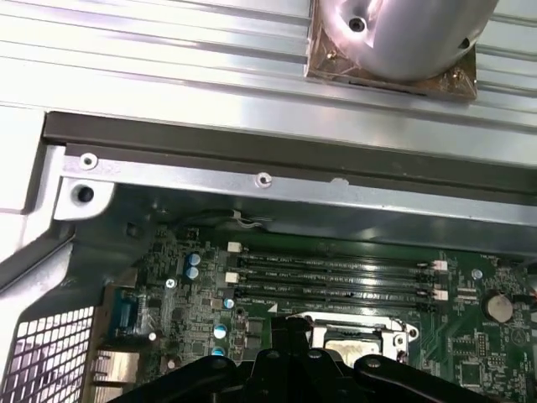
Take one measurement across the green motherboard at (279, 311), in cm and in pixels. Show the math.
Physical span: about 29.3 cm
Edge pixels: (136, 304), (530, 324)
Span in the image = sqrt((530 - 136)^2 + (324 - 304)^2) = 395 px
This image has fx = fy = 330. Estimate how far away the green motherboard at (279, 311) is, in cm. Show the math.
Depth = focal length * physical span / span in the image = 330 * 29.3 / 395 = 24.5 cm
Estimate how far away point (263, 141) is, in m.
0.10
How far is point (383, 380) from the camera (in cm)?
10.2
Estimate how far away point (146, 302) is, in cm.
22.7
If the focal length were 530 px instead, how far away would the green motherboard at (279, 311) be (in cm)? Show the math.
Depth = focal length * physical span / span in the image = 530 * 29.3 / 395 = 39.3 cm
